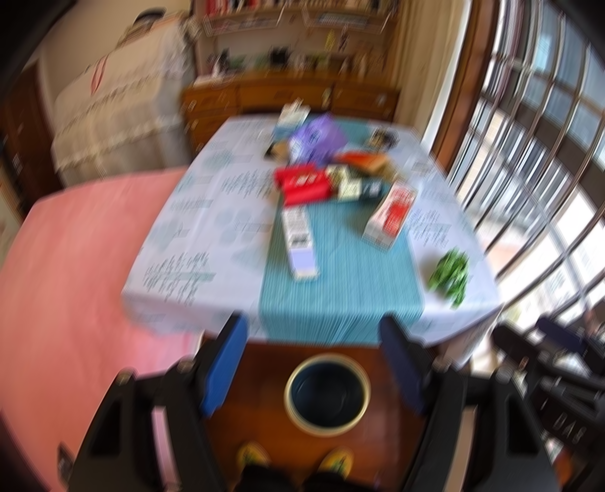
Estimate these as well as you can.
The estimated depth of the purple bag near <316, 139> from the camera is 469 mm.
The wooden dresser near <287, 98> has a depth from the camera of 989 mm.
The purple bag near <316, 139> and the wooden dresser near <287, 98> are 777 mm apart.
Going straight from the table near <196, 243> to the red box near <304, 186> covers 208 mm.
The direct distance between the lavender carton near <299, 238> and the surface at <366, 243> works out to 116 mm.
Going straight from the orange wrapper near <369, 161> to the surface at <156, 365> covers 624 mm.
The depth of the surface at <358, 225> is 388 mm.
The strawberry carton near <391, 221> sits 342 mm from the camera.
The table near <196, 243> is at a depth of 351 mm.
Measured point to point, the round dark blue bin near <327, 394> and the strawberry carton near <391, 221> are 733 mm apart.
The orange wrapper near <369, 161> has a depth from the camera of 445 mm.
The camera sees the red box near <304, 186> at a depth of 392 mm.
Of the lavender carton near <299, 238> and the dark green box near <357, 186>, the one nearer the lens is the lavender carton.
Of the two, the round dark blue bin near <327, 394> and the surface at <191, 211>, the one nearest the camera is the surface at <191, 211>.
